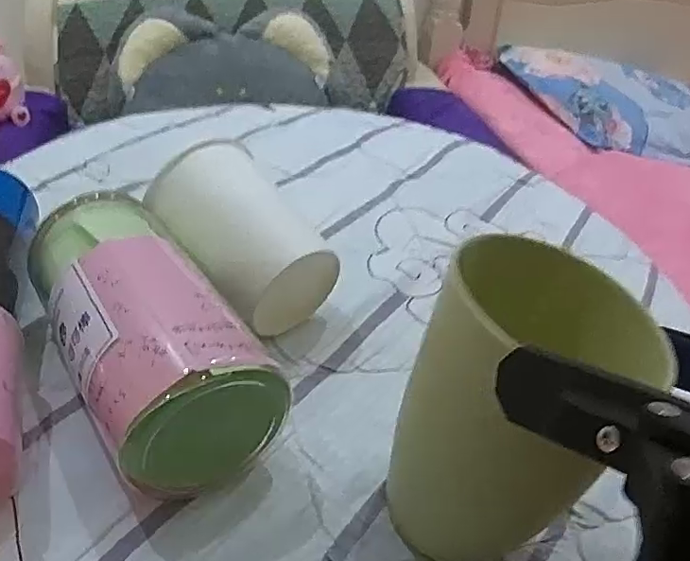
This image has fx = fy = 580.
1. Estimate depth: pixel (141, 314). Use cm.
I'd say 19.3cm.
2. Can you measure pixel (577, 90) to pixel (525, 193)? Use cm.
roughly 79.6cm
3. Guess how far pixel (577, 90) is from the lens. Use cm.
The depth is 109.9cm.
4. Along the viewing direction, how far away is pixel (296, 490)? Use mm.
Pixel (296, 490) sits about 215mm away.
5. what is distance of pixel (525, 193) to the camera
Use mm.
I'd estimate 460mm.
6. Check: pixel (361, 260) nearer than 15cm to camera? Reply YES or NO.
NO
